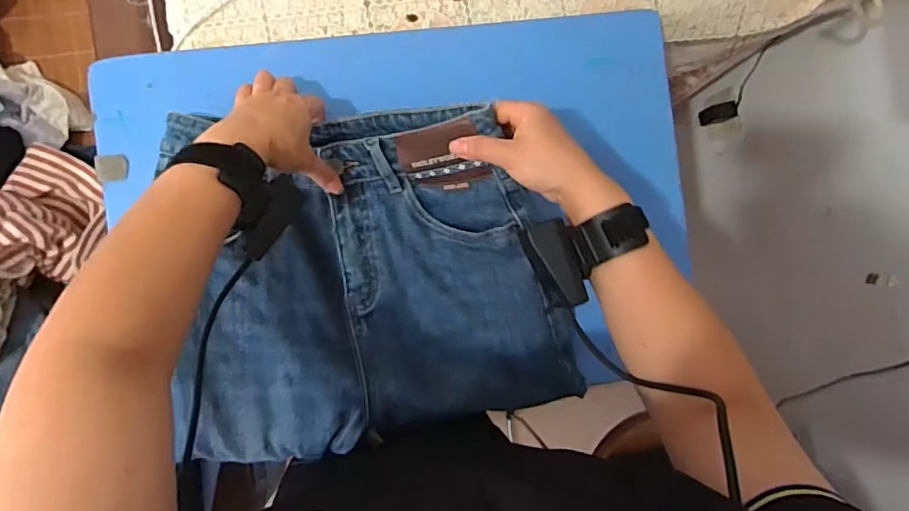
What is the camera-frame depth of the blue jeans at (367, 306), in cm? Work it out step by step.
Opposite edges: (202, 381), (586, 381)
True span across the line of sight ~ 36.0 cm
Span in the image = 586 - 202 = 384 px
Focal length ~ 540 px
Depth = focal length * true span / span in the image = 540 * 36.0 / 384 = 50.6 cm
